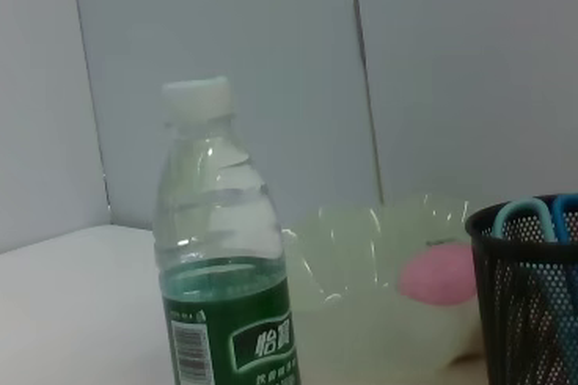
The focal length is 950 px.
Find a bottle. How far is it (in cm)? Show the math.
Position in the image: (219, 244)
Edge pixels: (161, 284), (285, 267)
Apparent span = √((285 - 161)² + (284 - 267)²) = 125 px
True span ≈ 5.7 cm
Depth = focal length · true span / apparent span = 950 · 5.7 / 125 = 43.3 cm
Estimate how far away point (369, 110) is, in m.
0.699
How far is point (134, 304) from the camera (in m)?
0.716
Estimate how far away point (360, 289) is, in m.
0.638
